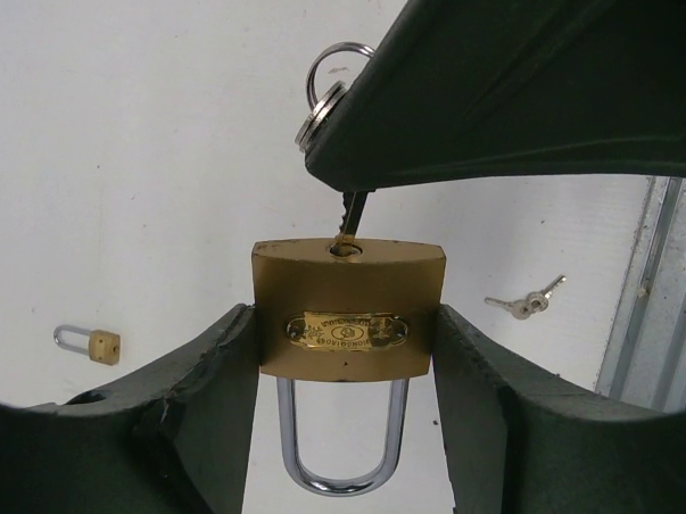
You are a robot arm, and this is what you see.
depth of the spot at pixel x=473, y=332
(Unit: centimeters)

11.2 centimetres

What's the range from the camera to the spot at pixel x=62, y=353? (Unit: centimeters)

45.6 centimetres

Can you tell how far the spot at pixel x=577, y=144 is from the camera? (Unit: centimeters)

9.3 centimetres

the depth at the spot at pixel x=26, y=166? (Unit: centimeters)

43.1 centimetres

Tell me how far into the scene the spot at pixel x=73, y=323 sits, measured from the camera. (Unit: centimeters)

44.6 centimetres

